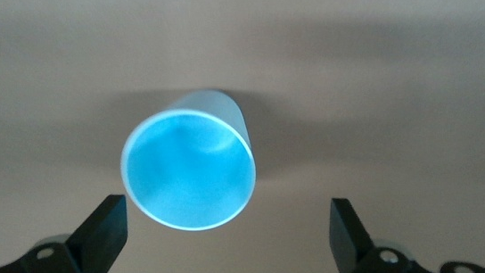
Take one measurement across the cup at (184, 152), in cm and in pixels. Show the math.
Real size ≈ 7.9 cm
Edge pixels: (163, 110), (220, 224)
Size in pixels = √((220 − 163)² + (224 − 110)²) = 127 px
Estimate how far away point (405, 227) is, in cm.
30.9
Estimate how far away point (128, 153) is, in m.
0.196
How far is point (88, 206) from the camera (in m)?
0.297
